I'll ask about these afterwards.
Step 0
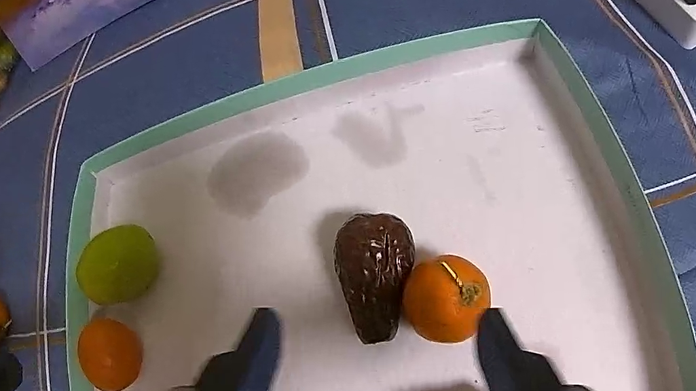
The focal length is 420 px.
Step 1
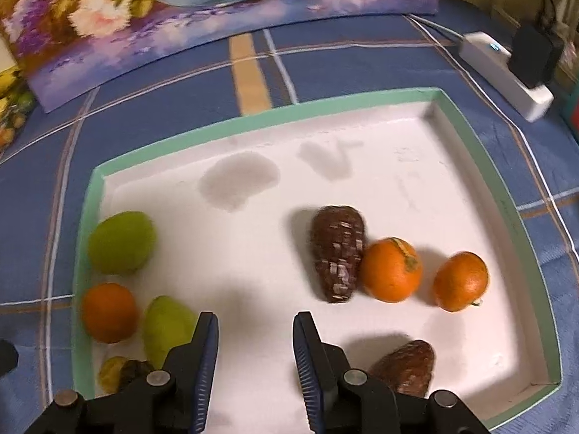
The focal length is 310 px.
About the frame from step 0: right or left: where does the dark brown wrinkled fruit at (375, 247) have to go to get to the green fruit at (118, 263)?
left
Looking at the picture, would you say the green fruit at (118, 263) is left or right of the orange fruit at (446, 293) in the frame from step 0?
left
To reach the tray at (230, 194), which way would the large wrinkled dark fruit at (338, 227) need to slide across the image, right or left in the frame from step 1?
left
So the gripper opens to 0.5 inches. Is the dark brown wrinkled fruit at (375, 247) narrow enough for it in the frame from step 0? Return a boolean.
false
